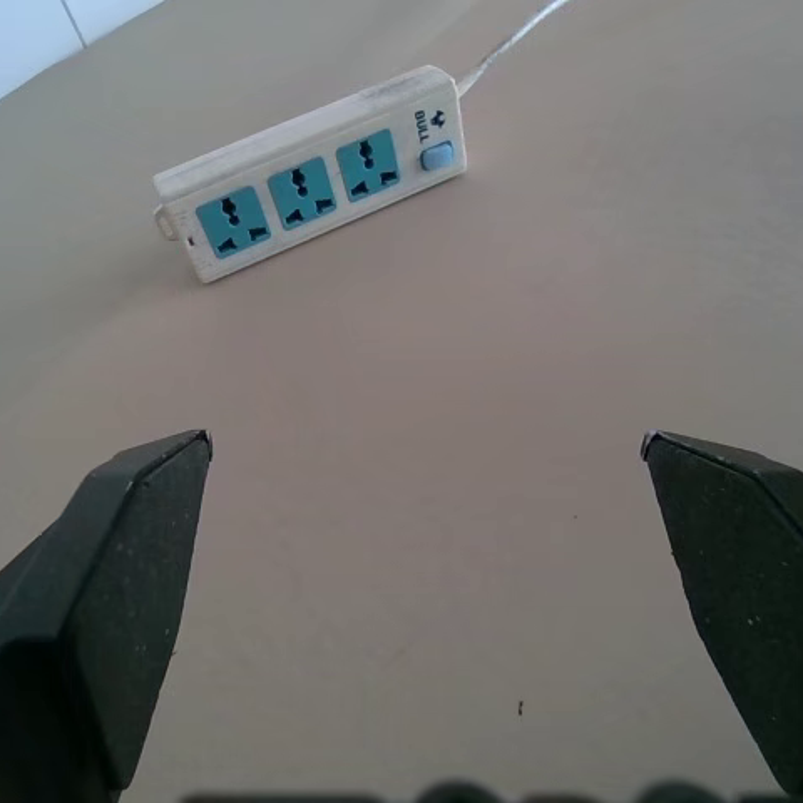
Find the true width of the power strip at (310, 174).
[a] 2.4 in [b] 1.1 in
Answer: a
From the image, estimate how long the power strip at (310, 174) really is.
[a] 6.8 in [b] 10.0 in
Answer: a
Camera-to-power strip at (310, 174) range?
[a] 5.4 in [b] 8.6 in [c] 13.8 in
Answer: c
